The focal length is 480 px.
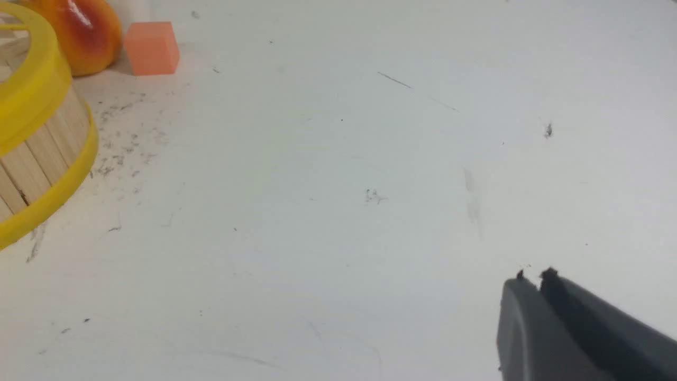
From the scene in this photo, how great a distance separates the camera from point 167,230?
0.298m

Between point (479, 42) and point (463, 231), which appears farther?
point (479, 42)

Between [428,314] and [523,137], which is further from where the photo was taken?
[523,137]

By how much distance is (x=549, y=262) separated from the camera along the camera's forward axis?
0.273 m

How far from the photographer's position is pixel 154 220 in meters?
0.305

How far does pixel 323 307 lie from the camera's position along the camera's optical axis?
0.838 ft

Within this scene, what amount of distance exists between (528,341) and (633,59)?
1.433 feet

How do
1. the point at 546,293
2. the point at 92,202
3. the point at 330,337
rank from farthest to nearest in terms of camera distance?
the point at 92,202
the point at 330,337
the point at 546,293

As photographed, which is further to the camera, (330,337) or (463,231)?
(463,231)

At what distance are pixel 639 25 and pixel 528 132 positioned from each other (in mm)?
236

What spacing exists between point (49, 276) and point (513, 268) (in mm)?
263

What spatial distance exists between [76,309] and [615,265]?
0.297 meters

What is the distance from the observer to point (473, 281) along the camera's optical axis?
26.5cm

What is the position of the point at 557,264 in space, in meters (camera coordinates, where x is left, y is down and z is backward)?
(-0.124, 0.039, -0.272)

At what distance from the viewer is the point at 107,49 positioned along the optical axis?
416 millimetres

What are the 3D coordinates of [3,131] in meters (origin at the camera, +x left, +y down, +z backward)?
(0.186, -0.035, -0.266)

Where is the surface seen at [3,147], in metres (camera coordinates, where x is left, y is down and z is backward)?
(0.187, -0.026, -0.268)

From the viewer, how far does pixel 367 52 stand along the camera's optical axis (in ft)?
1.500

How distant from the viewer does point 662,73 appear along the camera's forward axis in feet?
1.362

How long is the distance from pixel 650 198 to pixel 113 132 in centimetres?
38.2

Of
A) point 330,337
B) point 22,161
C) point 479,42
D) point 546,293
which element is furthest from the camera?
point 479,42

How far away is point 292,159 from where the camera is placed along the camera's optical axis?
345mm

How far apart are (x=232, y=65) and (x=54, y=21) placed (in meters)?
0.143
